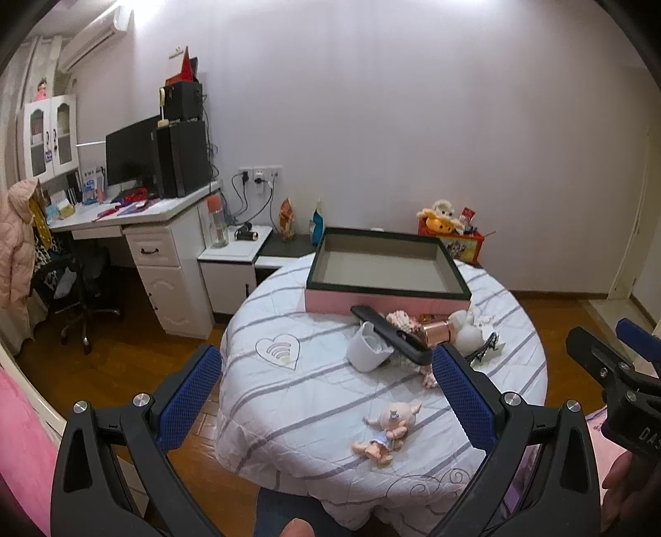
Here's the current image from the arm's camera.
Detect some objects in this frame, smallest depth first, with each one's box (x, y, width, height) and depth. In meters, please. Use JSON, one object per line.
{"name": "pig doll figurine", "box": [352, 402, 69, 64], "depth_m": 0.228}
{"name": "white plastic cup", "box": [345, 321, 49, 52], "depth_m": 0.314}
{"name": "rose gold cup", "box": [416, 321, 40, 27], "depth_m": 0.339}
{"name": "pink box", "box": [305, 228, 166, 88], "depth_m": 0.540}
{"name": "black computer tower", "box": [152, 121, 58, 77], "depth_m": 0.950}
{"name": "black computer monitor", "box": [105, 115, 55, 73], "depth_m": 1.107}
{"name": "white plush toy", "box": [432, 200, 33, 35], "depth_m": 1.132}
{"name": "red toy box", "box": [418, 219, 67, 46], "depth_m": 1.185}
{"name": "clear water bottle", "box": [207, 194, 22, 54], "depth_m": 1.207}

